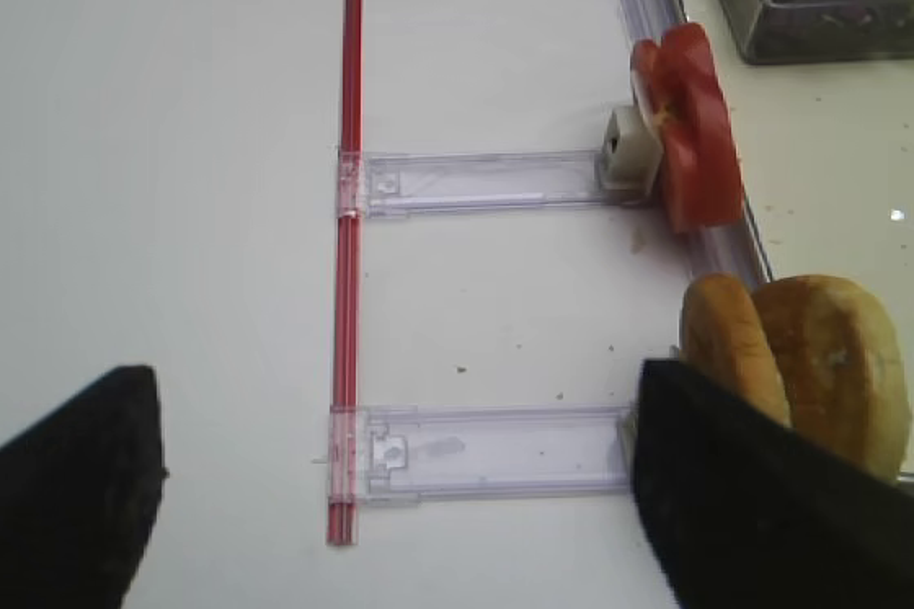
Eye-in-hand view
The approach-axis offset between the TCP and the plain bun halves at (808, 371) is 14 centimeters.
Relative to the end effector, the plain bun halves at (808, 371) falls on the right.
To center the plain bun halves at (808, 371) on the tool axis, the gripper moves 14 centimeters to the right and 8 centimeters down.
